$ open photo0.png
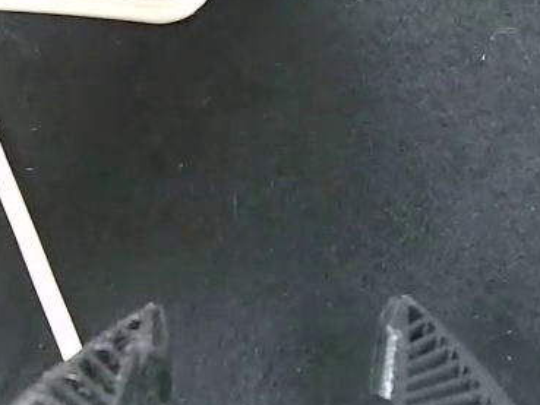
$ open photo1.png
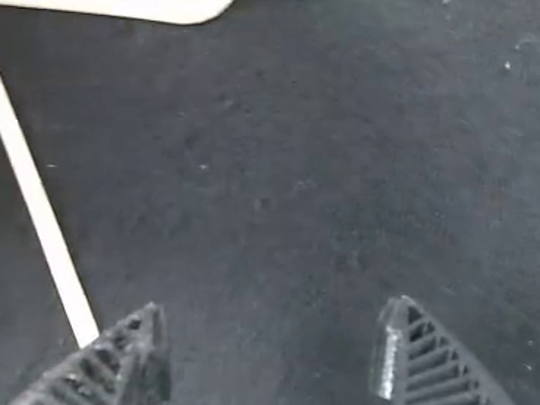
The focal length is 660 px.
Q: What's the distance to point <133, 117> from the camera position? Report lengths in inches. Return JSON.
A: {"result_in": 8.0}
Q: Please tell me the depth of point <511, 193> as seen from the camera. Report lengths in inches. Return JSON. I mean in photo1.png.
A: {"result_in": 8.1}
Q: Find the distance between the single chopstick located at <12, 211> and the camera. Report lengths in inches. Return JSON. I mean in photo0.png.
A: {"result_in": 7.5}
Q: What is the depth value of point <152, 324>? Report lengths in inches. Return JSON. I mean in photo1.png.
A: {"result_in": 4.8}
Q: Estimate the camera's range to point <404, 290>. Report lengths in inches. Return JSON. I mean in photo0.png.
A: {"result_in": 7.6}
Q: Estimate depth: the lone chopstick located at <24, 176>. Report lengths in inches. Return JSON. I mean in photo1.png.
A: {"result_in": 7.6}
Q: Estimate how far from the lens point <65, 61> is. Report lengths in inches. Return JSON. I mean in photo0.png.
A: {"result_in": 8.1}
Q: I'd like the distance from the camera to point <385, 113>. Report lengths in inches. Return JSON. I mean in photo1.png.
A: {"result_in": 8.3}
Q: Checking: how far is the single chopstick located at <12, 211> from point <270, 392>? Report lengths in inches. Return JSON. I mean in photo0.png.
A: {"result_in": 3.6}
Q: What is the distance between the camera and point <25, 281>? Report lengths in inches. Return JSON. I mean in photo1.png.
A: {"result_in": 7.2}
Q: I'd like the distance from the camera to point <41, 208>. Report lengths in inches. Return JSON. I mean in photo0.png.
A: {"result_in": 7.5}
